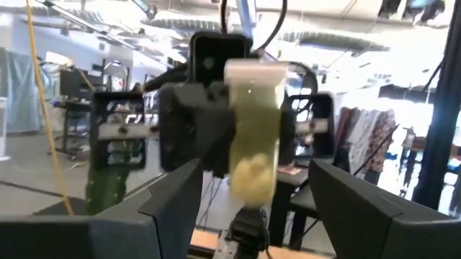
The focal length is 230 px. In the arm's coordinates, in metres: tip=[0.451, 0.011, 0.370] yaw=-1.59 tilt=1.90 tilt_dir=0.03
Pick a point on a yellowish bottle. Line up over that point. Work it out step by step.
Yellowish bottle: pixel (255, 78)
Spot straight below the gripper: (253, 172)
Gap right in the picture ~ -0.006 m
Gap up in the picture ~ -0.010 m (as if seen from straight overhead; perspective puts the point's pixel above the landing spot)
Picture right, in the arm's axes = (cos(yaw), sin(yaw)) = (cos(-1.59), sin(-1.59)) = (-0.019, -1.000)
Picture up, in the arm's axes = (-sin(yaw), cos(yaw)) = (1.000, -0.019)
Move = gap right * picture right + gap up * picture up = -0.006 * (-0.019, -1.000) + (-0.010) * (1.000, -0.019) = (-0.010, 0.006) m
Goal = tip + move = (0.451, 0.011) + (-0.010, 0.006) = (0.441, 0.017) m
Distance to move = sqrt((-0.010)**2 + 0.006**2) = 0.012 m
Already lined up (within 0.02 m)? 0.012 < 0.02, so yes
